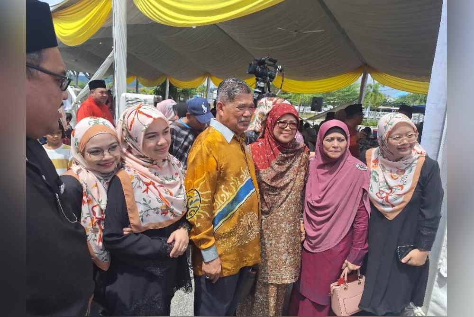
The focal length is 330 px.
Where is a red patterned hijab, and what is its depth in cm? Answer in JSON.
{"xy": [278, 162], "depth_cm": 157.1}
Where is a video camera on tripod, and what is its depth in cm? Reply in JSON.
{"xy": [263, 74], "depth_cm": 254.5}
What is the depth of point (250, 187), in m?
1.447
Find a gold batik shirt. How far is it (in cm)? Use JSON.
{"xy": [222, 200], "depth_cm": 139.8}
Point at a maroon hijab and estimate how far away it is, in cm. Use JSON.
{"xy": [332, 193], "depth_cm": 151.7}
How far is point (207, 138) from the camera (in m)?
1.394
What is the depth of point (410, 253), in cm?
149.9
